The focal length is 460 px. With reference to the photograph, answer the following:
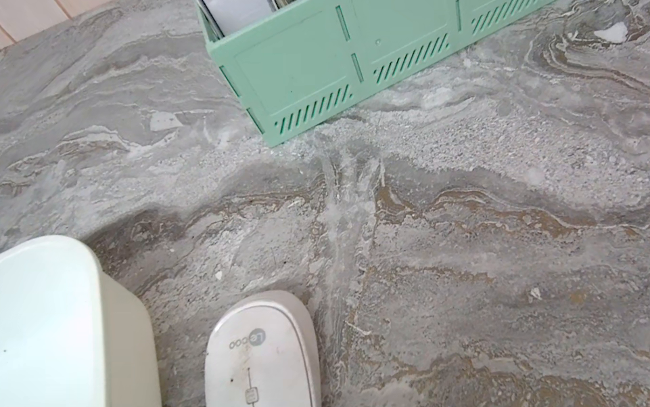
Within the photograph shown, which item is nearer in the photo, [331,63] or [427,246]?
[427,246]

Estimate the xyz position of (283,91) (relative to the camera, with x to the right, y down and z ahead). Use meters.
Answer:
(-0.026, -0.072, 0.322)

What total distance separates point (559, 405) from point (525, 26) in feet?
0.838

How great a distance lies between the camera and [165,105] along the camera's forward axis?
0.428m

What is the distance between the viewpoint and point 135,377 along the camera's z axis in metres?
0.258

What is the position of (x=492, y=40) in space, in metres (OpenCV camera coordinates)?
(0.129, -0.117, 0.336)

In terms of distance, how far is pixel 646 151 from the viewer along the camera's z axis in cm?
25.1

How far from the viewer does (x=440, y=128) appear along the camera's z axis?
31.2 centimetres

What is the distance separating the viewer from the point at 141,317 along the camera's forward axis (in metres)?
0.293

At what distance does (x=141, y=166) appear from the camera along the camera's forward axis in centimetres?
39.6

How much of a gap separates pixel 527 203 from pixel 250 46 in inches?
7.54

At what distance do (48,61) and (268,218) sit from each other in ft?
1.176

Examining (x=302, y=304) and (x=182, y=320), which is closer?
(x=302, y=304)

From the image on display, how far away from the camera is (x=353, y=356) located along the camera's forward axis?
0.842 feet

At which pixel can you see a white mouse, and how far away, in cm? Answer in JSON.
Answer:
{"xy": [263, 393], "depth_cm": 23.5}

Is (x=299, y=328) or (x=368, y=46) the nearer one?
(x=299, y=328)

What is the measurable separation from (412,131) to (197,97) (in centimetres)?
20.1

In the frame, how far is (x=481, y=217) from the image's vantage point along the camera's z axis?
0.883 feet
